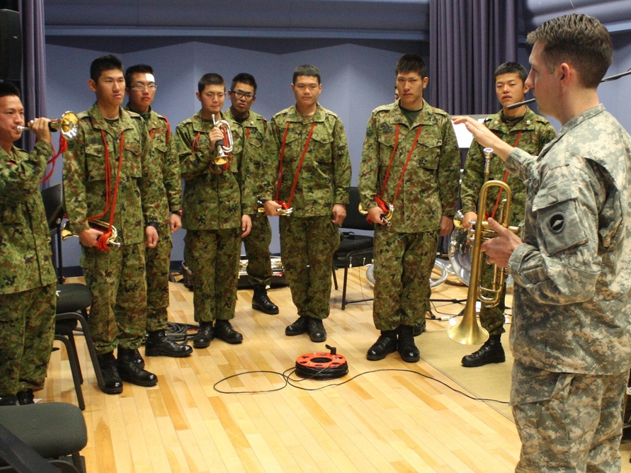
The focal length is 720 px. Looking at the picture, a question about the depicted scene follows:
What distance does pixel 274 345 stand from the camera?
495cm

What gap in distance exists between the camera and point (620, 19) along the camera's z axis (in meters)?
6.29

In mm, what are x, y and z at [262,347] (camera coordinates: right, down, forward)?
(-361, 754, 4916)

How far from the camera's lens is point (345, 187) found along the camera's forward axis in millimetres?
4849

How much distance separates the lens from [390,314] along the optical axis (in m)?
4.58

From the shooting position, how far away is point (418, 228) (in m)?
4.43

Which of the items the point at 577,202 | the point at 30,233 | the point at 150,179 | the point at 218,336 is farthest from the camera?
the point at 218,336

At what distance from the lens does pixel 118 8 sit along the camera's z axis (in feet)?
21.4

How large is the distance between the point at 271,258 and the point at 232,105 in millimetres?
1837

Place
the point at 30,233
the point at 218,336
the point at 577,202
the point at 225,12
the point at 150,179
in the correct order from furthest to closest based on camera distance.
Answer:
the point at 225,12, the point at 218,336, the point at 150,179, the point at 30,233, the point at 577,202

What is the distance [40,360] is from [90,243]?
2.11 ft

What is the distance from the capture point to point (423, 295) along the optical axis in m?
4.56

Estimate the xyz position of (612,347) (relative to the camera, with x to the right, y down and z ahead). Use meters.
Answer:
(0.77, 0.29, 1.89)

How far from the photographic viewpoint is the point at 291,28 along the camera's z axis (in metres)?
7.28

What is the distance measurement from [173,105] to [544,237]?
233 inches

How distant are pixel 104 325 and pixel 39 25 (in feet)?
9.00

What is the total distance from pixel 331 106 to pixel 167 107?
174cm

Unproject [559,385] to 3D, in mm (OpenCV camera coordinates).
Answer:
(645, 395, 1919)

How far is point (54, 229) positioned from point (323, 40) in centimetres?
381

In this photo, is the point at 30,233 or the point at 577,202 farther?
the point at 30,233

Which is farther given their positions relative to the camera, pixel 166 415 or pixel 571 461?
pixel 166 415

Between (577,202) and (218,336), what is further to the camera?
(218,336)

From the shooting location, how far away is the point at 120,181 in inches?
154
